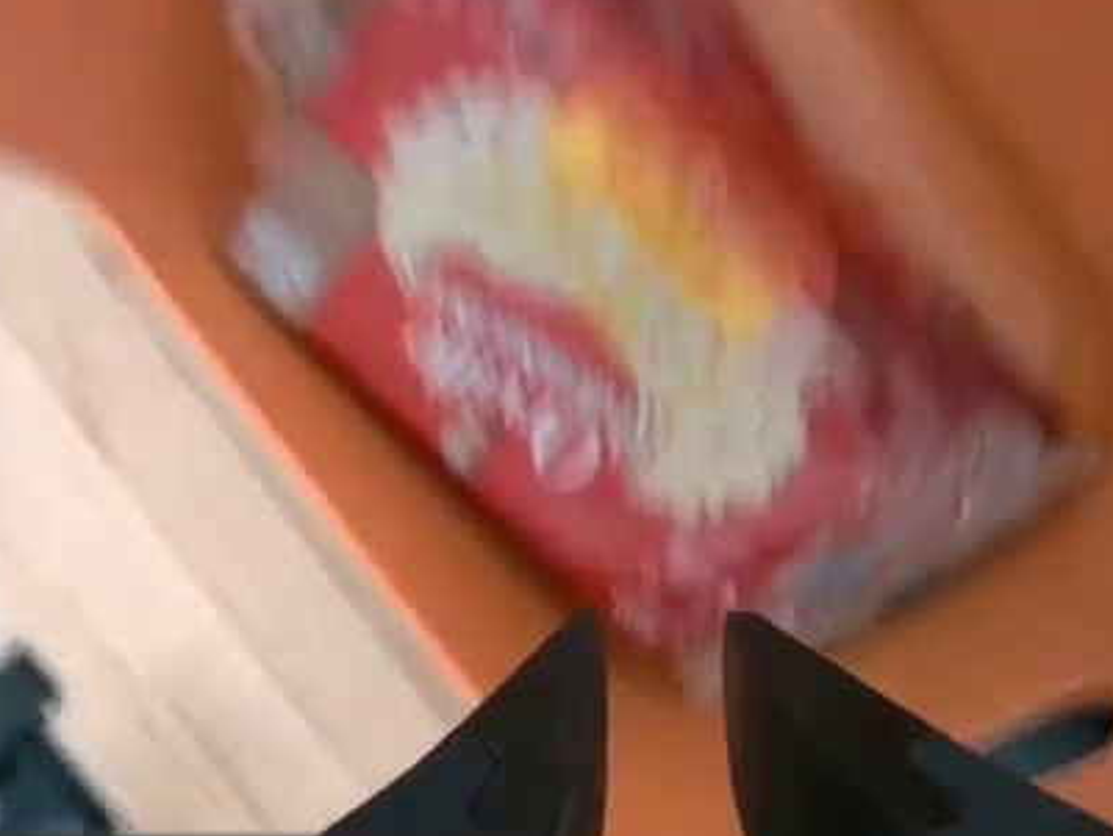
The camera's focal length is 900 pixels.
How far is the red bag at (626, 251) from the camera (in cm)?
22.4
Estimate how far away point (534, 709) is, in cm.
7.7
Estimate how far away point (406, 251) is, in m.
0.224
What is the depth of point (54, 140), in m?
0.197
